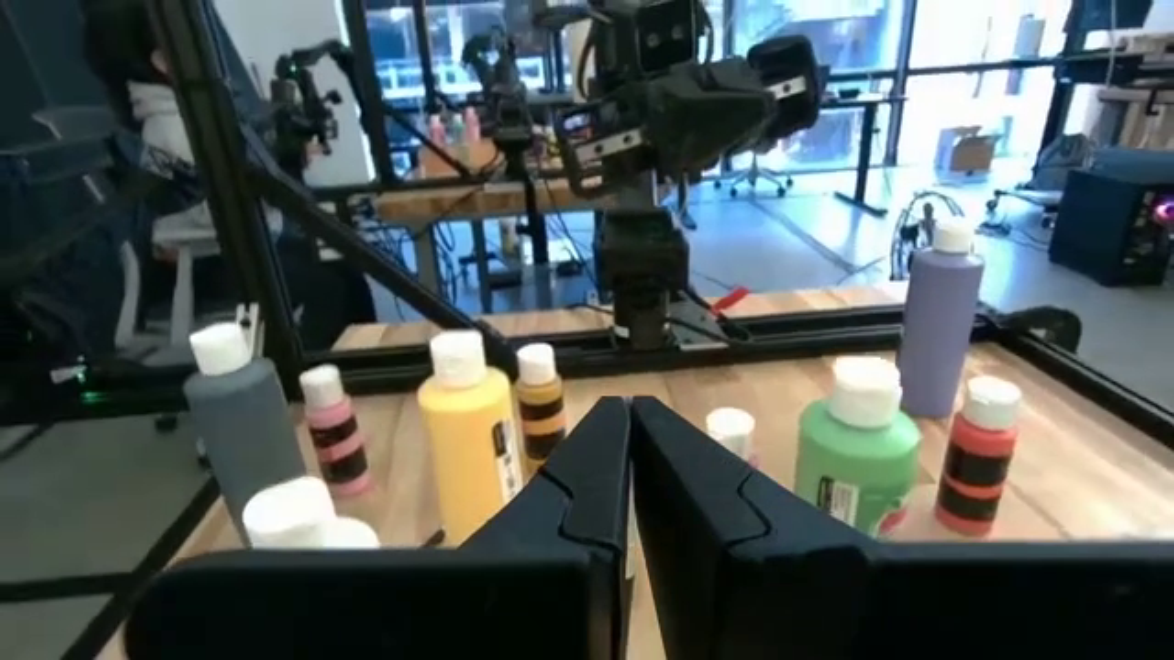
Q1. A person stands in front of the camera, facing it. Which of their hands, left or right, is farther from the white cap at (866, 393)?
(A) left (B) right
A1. B

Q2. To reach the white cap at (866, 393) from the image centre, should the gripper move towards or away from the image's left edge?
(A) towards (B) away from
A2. B

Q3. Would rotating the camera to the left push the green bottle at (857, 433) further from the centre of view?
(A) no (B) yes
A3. B

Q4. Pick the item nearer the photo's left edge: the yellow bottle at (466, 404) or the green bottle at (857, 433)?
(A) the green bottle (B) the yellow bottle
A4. B

